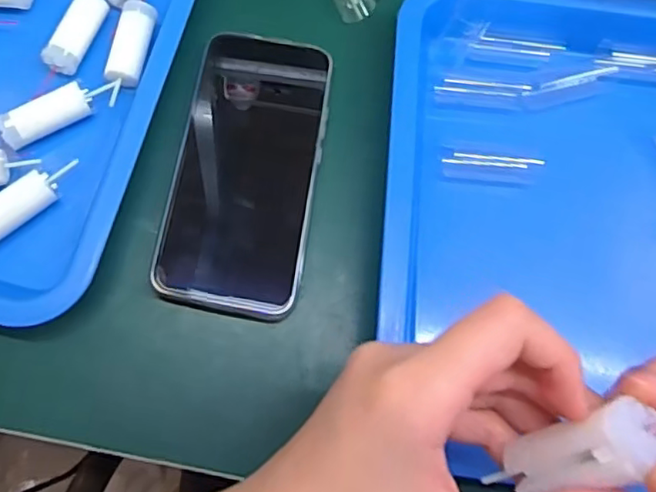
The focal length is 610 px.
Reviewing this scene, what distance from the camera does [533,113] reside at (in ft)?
1.214

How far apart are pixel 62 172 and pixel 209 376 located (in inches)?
5.28

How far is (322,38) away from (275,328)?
6.81 inches

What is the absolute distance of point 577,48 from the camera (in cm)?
37.4

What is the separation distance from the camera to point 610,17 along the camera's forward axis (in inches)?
14.27

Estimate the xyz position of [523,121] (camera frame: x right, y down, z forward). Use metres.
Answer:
(0.111, -0.075, 0.370)

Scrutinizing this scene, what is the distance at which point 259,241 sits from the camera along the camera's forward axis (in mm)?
317

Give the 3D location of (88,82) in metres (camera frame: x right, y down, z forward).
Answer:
(-0.138, -0.093, 0.324)

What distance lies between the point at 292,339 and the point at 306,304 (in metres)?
0.020

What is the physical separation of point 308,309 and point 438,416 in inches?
5.75

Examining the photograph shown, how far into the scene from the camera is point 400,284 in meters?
0.306

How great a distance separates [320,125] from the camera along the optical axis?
13.37 inches

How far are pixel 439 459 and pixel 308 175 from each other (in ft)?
0.568

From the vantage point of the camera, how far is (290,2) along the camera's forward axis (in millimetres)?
361

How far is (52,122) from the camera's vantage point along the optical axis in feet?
1.031

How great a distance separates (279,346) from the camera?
320 mm

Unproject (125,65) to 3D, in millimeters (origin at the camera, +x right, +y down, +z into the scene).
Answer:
(-116, -103, 326)
